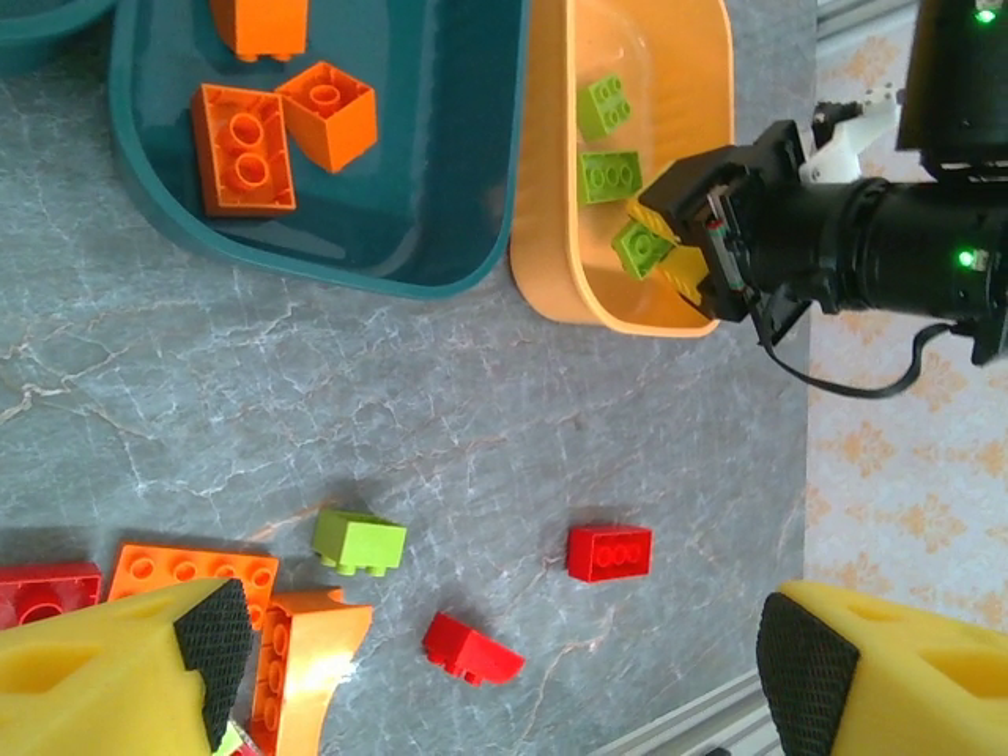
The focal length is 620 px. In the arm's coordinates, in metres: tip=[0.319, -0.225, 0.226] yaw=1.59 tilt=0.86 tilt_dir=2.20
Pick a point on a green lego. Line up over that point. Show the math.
Green lego: at (604, 109)
Where the gripper would land: (152, 469)
Gap right in the image ≈ 0.257 m
Gap up in the image ≈ 0.208 m
Image right, in the arm's axes = (cos(yaw), sin(yaw)) = (cos(1.59), sin(1.59)) = (-0.019, 1.000)
Image up, in the arm's axes = (-sin(yaw), cos(yaw)) = (-1.000, -0.019)
Move = gap right × image right + gap up × image up = 0.257 × (-0.019, 1.000) + 0.208 × (-1.000, -0.019) = (-0.213, 0.253) m
Target = tip + move = (0.319, -0.225) + (-0.213, 0.253) = (0.106, 0.028) m
Distance to move = √((-0.213)² + 0.253²) = 0.331 m
Lined up before the move (within 0.02 m)? 0.331 ≥ 0.02, so no
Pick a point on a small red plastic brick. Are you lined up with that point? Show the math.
Small red plastic brick: at (604, 552)
Where the gripper would land: (152, 469)
Gap right in the image ≈ 0.259 m
Gap up in the image ≈ -0.079 m
Image right, in the arm's axes = (cos(yaw), sin(yaw)) = (cos(1.59), sin(1.59)) = (-0.019, 1.000)
Image up, in the arm's axes = (-sin(yaw), cos(yaw)) = (-1.000, -0.019)
Move = gap right × image right + gap up × image up = 0.259 × (-0.019, 1.000) + (-0.079) × (-1.000, -0.019) = (0.074, 0.261) m
Target = tip + move = (0.319, -0.225) + (0.074, 0.261) = (0.393, 0.036) m
Distance to move = √(0.074² + 0.261²) = 0.271 m
Lined up (within 0.02 m)? 0.271 ≥ 0.02, so no
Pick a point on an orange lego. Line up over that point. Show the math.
Orange lego: at (240, 133)
Where the gripper would land: (152, 469)
Gap right in the image ≈ 0.030 m
Gap up in the image ≈ 0.139 m
Image right, in the arm's axes = (cos(yaw), sin(yaw)) = (cos(1.59), sin(1.59)) = (-0.019, 1.000)
Image up, in the arm's axes = (-sin(yaw), cos(yaw)) = (-1.000, -0.019)
Move = gap right × image right + gap up × image up = 0.030 × (-0.019, 1.000) + 0.139 × (-1.000, -0.019) = (-0.140, 0.027) m
Target = tip + move = (0.319, -0.225) + (-0.140, 0.027) = (0.179, -0.198) m
Distance to move = √((-0.140)² + 0.027²) = 0.143 m
Lined up before the move (within 0.02 m)? 0.143 ≥ 0.02, so no
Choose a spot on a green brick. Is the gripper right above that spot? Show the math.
Green brick: at (607, 174)
Where the gripper would land: (152, 469)
Gap right in the image ≈ 0.271 m
Gap up in the image ≈ 0.171 m
Image right, in the arm's axes = (cos(yaw), sin(yaw)) = (cos(1.59), sin(1.59)) = (-0.019, 1.000)
Image up, in the arm's axes = (-sin(yaw), cos(yaw)) = (-1.000, -0.019)
Move = gap right × image right + gap up × image up = 0.271 × (-0.019, 1.000) + 0.171 × (-1.000, -0.019) = (-0.176, 0.268) m
Target = tip + move = (0.319, -0.225) + (-0.176, 0.268) = (0.143, 0.043) m
Distance to move = √((-0.176)² + 0.268²) = 0.321 m
Lined up (within 0.02 m)? 0.321 ≥ 0.02, so no
